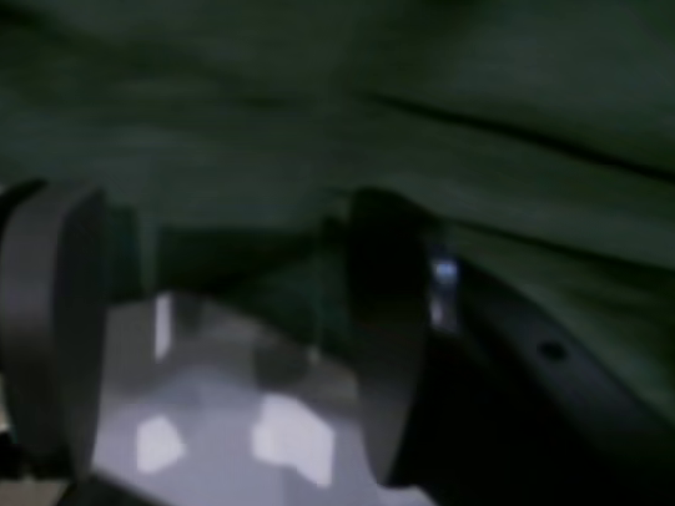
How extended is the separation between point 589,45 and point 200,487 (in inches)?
5.50

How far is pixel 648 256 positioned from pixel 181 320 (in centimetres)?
10.5

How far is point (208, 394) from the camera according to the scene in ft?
0.58

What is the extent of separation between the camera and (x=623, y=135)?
0.445ft

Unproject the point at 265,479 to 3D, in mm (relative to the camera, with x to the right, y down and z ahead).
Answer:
(-20, 61, 181)

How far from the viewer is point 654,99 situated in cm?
13.4

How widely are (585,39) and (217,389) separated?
0.374 feet

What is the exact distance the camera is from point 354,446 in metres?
0.18

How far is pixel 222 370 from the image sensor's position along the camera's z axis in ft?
0.58

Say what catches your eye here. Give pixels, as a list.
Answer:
- t-shirt [542,34]

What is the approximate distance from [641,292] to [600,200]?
0.02 m

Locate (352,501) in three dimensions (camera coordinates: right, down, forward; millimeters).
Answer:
(3, 65, 179)

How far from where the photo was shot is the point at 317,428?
17.7cm

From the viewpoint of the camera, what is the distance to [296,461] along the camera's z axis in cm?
17.9

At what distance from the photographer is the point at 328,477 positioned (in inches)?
7.03
